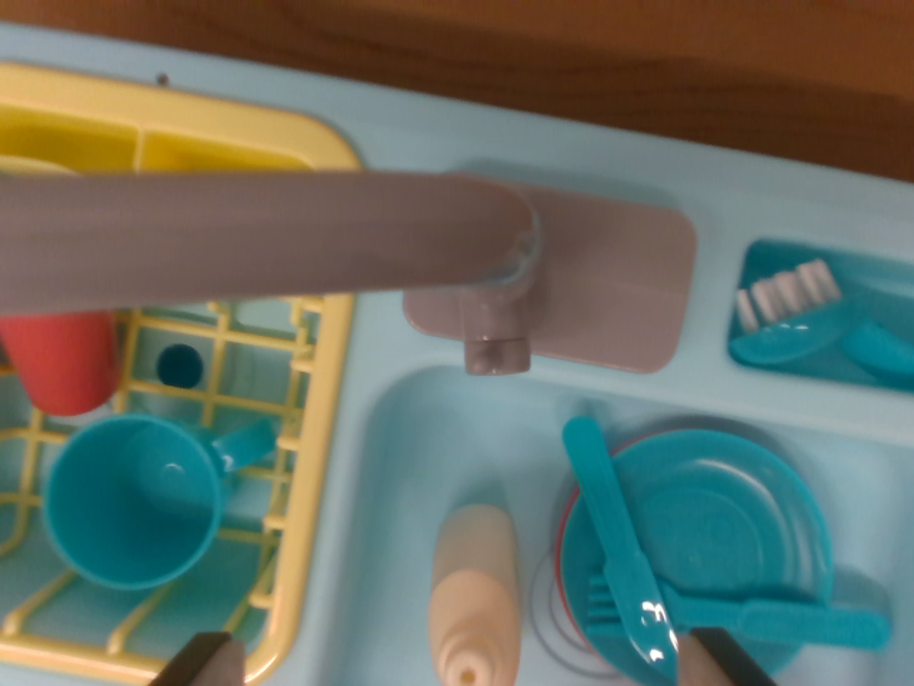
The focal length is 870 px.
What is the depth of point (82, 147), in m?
0.296
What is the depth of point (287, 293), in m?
0.116
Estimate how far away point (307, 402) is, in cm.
27.2
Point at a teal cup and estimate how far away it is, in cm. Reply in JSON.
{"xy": [132, 500], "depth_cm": 33.3}
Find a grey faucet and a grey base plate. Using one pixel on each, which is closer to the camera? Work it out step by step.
Grey faucet: pixel (257, 236), depth ≈ 11.1 cm
Grey base plate: pixel (614, 286), depth ≈ 26.0 cm
Compare the depths: 11.1 < 26.0
Closer: grey faucet
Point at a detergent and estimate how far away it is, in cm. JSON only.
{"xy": [474, 600], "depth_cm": 26.3}
